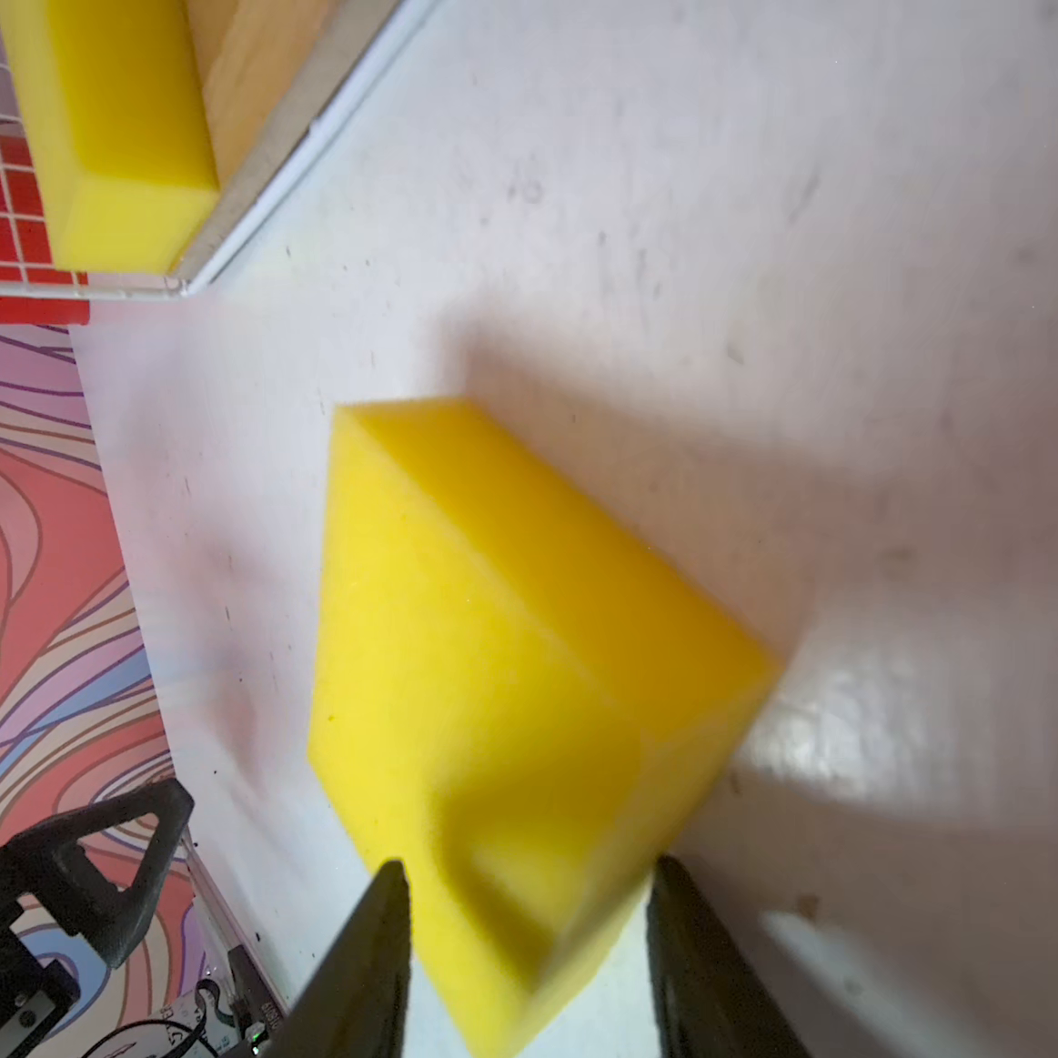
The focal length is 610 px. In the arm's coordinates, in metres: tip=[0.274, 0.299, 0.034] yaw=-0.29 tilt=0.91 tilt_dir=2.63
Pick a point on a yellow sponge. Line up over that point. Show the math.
Yellow sponge: pixel (107, 85)
Going straight down, the gripper lands at: (511, 894)
Offset right in the image ≈ -0.120 m
Offset up in the image ≈ 0.128 m
Image right, in the arm's axes = (cos(yaw), sin(yaw)) = (cos(-0.29), sin(-0.29)) = (0.958, -0.286)
Image up, in the arm's axes = (-sin(yaw), cos(yaw)) = (0.286, 0.958)
Move = offset right × image right + offset up × image up = -0.120 × (0.958, -0.286) + 0.128 × (0.286, 0.958) = (-0.078, 0.157) m
New position = tip + move = (0.274, 0.299) + (-0.078, 0.157) = (0.196, 0.456) m
Length of the move = √((-0.078)² + 0.157²) = 0.175 m
Already lined up (within 0.02 m)? 0.175 ≥ 0.02, so no
